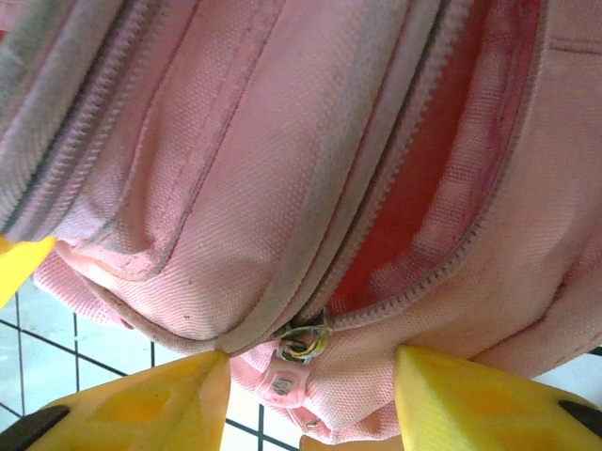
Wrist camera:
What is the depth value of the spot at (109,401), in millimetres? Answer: approximately 67 millimetres
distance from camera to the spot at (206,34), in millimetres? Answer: approximately 77 millimetres
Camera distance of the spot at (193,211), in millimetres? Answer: approximately 82 millimetres
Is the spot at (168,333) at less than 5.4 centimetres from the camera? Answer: no
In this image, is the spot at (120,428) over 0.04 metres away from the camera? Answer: yes
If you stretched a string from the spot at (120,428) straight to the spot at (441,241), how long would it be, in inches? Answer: approximately 2.8 inches
